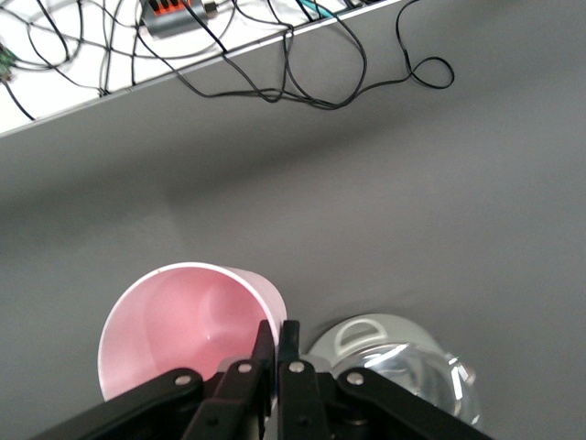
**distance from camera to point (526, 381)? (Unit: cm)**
62.2 centimetres

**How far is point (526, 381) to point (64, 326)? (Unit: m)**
0.802 metres

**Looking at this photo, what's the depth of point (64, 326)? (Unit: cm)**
58.5 centimetres

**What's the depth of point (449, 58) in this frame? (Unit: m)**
0.579 metres

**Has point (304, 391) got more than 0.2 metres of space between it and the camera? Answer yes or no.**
no

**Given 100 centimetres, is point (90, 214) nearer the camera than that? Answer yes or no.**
yes

